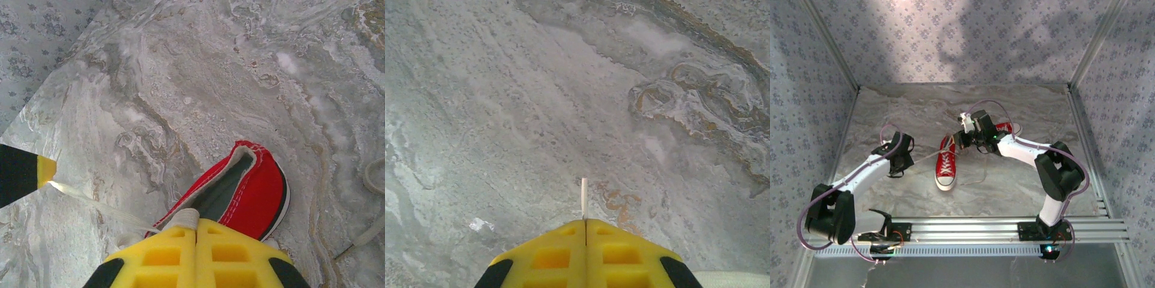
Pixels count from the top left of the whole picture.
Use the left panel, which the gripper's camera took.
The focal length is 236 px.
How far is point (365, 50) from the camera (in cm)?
20.5
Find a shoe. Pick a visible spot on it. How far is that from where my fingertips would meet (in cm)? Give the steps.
Where the fingertips would meet: at (196, 233), depth ≈ 9.3 cm
Shoe: at (256, 189), depth ≈ 14.9 cm
Forward = object depth - fingertip depth = 14.9 - 9.3 = 5.6 cm
Right of the fingertips ≈ 3.9 cm
Down from the fingertips ≈ -0.7 cm
Straight-line distance = sqrt(forward^2 + right^2 + down^2) = sqrt(5.6^2 + 3.9^2 + (-0.7)^2) = 6.9 cm
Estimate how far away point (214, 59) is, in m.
0.285
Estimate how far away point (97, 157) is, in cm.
31.6
